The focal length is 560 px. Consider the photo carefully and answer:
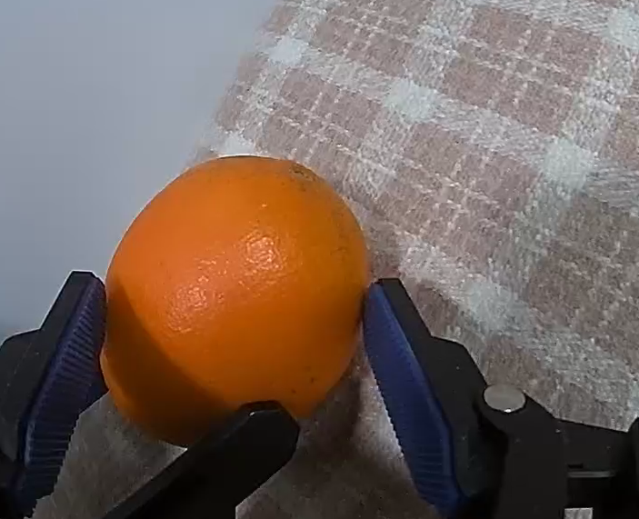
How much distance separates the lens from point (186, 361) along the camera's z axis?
0.111 metres

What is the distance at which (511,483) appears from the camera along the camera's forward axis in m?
0.066

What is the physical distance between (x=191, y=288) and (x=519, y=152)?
0.251 ft

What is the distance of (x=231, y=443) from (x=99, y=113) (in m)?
0.110

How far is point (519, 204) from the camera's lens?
117 mm

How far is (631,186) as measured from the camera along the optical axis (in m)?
0.103

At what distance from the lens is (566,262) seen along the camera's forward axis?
0.359 ft

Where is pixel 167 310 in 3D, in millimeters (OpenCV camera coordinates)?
(-30, 11, 109)

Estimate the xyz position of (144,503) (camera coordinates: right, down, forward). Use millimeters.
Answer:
(-29, 45, 91)

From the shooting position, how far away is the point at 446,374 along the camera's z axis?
0.089m

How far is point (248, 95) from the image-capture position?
0.171m

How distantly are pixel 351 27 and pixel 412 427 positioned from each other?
0.368 feet

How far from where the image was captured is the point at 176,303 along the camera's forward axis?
10.8cm

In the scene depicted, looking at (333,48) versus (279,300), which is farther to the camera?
(333,48)

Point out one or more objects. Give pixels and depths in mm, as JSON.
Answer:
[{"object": "orange", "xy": [238, 291], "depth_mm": 108}]

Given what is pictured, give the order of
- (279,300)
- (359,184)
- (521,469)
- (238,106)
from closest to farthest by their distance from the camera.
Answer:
(521,469)
(279,300)
(359,184)
(238,106)

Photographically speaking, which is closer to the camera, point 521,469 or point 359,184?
point 521,469

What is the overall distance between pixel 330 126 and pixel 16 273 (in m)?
0.114
